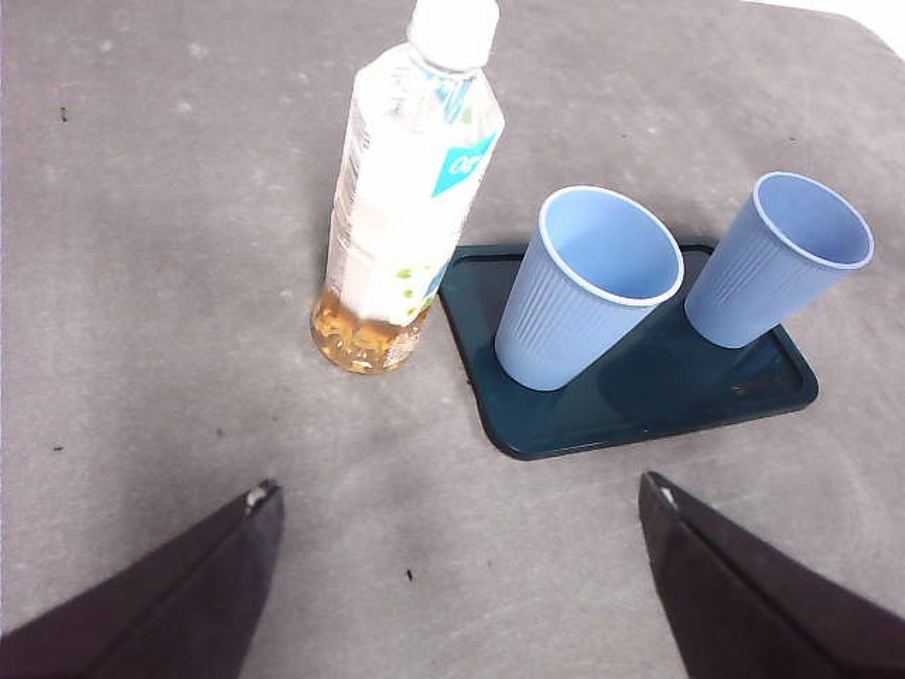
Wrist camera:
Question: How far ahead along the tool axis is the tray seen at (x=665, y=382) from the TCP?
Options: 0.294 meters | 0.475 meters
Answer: 0.294 meters

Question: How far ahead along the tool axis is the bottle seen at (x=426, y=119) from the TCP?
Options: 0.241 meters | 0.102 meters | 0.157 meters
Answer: 0.157 meters

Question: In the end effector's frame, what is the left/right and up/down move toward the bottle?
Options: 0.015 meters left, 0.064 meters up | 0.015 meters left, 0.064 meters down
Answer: 0.015 meters left, 0.064 meters up

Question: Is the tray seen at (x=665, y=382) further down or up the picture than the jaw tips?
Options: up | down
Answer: up

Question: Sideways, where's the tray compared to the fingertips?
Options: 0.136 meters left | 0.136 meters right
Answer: 0.136 meters right

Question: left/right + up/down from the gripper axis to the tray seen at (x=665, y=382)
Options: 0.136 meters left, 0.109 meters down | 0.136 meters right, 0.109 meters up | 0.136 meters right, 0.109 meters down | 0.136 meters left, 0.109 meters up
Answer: 0.136 meters right, 0.109 meters down

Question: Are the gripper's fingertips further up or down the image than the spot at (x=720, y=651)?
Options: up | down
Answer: up

